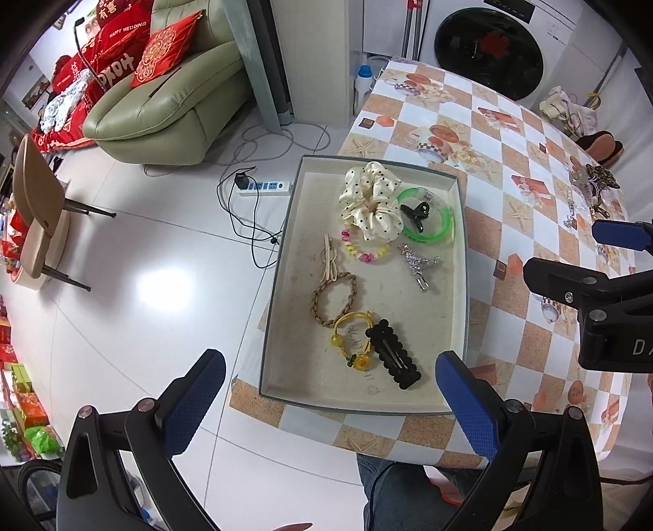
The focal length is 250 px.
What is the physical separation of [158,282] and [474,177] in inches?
45.91

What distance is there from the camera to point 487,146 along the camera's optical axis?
0.345 m

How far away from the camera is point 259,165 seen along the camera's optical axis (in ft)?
3.385

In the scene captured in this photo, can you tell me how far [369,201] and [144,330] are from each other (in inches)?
43.63

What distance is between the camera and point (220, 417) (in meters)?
0.786

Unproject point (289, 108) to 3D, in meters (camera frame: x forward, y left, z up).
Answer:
(0.993, 0.192, 0.812)

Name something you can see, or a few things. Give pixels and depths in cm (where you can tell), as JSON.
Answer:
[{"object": "silver star clip", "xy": [418, 265], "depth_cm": 28.4}, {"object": "green bangle", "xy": [432, 228]}, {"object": "black snap clip", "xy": [394, 353], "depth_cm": 26.2}, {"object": "yellow bead tie", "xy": [353, 343]}, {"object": "braided band", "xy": [334, 300]}, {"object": "green sofa", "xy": [171, 94], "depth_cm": 52.6}]

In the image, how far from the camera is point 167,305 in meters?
0.907

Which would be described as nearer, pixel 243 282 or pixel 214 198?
pixel 243 282

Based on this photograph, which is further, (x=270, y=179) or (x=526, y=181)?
(x=270, y=179)

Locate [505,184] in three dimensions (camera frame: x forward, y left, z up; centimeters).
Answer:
(32.5, -29.6, 16.0)

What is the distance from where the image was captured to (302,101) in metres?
0.949

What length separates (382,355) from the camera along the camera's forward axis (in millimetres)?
264

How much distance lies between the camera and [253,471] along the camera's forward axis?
73.3cm

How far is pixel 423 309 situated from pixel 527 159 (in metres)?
0.393

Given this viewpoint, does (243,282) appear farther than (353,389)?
Yes

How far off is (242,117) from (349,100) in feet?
2.008

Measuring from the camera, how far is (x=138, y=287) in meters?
0.932
